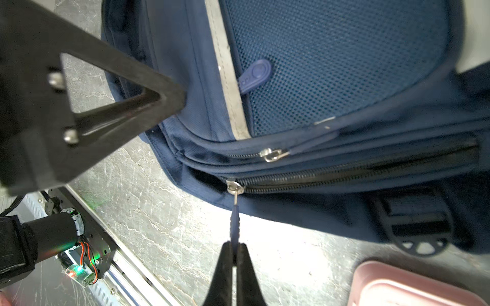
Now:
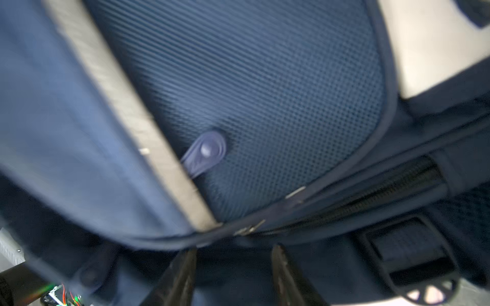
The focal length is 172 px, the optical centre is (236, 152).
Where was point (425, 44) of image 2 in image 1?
out of view
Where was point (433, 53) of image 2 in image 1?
out of view
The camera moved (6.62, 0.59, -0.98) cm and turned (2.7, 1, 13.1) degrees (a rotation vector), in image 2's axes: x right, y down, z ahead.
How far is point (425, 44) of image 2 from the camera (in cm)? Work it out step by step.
Same point in image 1: out of view, so can't triangulate
Depth by eye ≈ 7.0 cm
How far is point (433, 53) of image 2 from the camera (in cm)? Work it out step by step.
Same point in image 1: out of view, so can't triangulate
Depth by eye ≈ 7.1 cm
